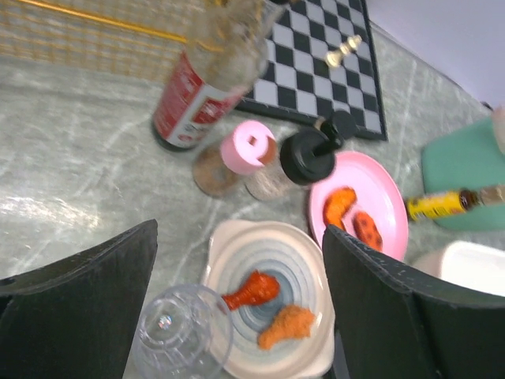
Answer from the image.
Which side border of the image, left or right, has less space between it and the yellow-labelled bottle near (434, 205)? -> right
Sweeping your eyes across the image from left to right, which do you reach first, the orange nugget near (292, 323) or the yellow-labelled bottle near (434, 205)? -> the orange nugget
If a horizontal line swept down the image from its top edge, which would it touch first, the orange nugget or the yellow-labelled bottle near (434, 205)? -> the yellow-labelled bottle
